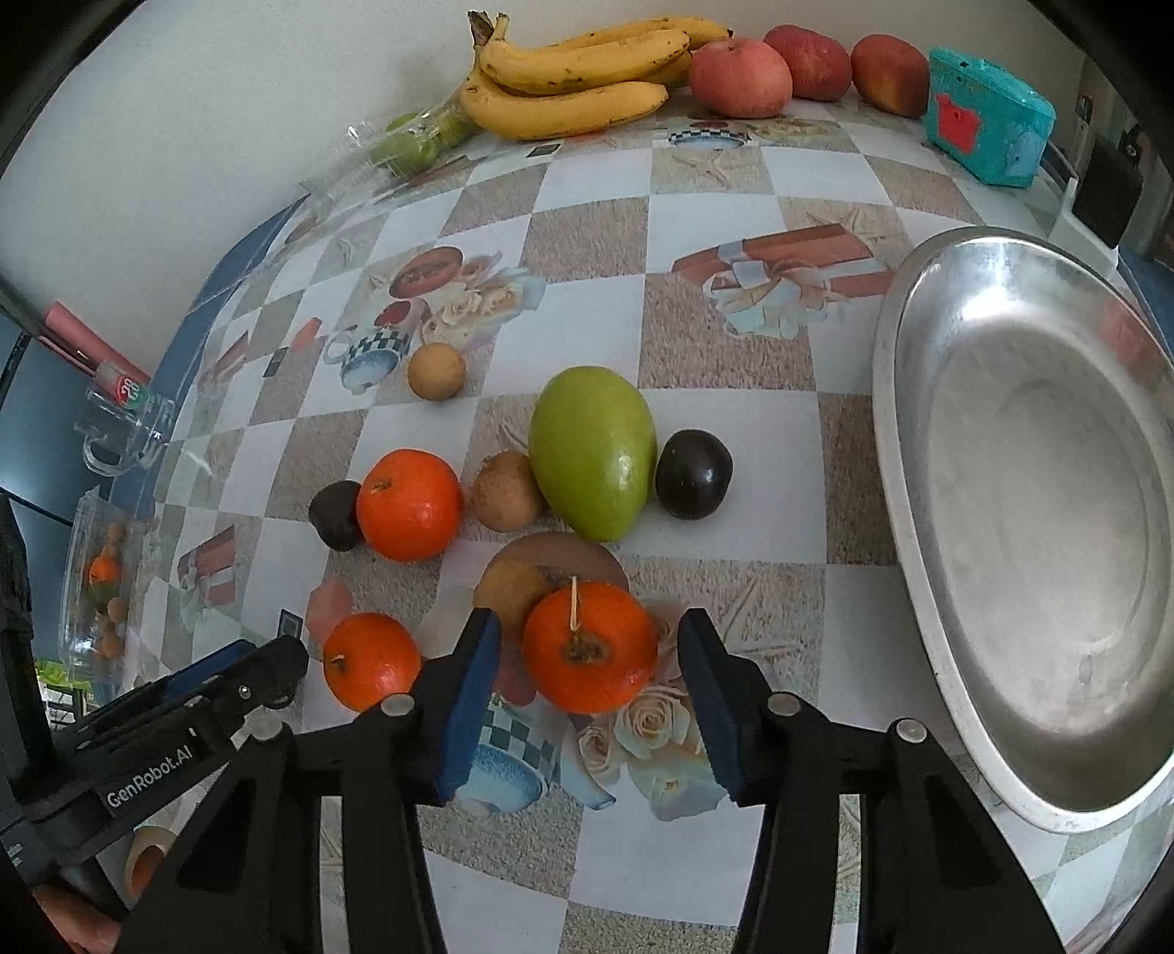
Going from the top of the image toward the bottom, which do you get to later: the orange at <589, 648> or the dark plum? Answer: the orange
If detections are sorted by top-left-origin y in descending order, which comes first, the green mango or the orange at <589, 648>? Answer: the orange
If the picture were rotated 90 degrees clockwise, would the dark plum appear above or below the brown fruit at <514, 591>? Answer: below
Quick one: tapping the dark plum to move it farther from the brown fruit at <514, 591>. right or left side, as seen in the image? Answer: left
